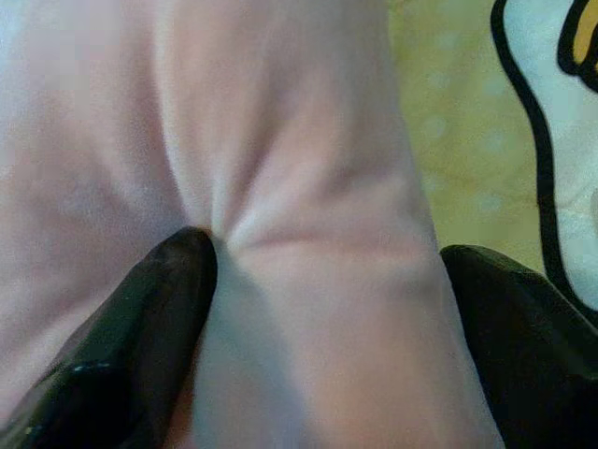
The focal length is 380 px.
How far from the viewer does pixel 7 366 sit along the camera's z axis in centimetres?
8.2

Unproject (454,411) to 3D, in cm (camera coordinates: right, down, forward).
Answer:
(2.9, 3.4, 6.8)

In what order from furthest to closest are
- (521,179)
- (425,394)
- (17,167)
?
(521,179) → (17,167) → (425,394)

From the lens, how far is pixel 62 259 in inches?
3.55

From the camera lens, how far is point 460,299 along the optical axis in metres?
0.088

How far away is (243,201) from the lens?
0.293 ft

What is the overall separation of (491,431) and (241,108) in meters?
0.084

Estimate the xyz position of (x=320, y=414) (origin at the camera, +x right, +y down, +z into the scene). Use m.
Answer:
(0.004, 0.034, 0.065)

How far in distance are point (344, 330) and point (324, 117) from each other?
0.045 meters

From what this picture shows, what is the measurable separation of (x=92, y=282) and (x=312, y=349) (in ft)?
0.187

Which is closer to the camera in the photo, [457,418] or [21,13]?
[457,418]

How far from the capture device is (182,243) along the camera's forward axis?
85 mm

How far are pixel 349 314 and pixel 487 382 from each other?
33 mm

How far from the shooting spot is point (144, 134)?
9.0cm

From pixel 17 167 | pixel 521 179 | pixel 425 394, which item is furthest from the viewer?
pixel 521 179

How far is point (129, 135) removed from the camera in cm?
9.1

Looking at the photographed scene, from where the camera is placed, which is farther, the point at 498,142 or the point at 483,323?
the point at 498,142

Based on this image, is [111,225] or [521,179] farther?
[521,179]

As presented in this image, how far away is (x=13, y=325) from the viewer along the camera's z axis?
85 millimetres

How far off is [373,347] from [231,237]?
0.138ft

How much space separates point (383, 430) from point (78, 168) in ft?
0.294

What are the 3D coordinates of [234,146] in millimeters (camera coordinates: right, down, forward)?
(-15, -18, 86)

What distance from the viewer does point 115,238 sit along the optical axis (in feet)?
0.306
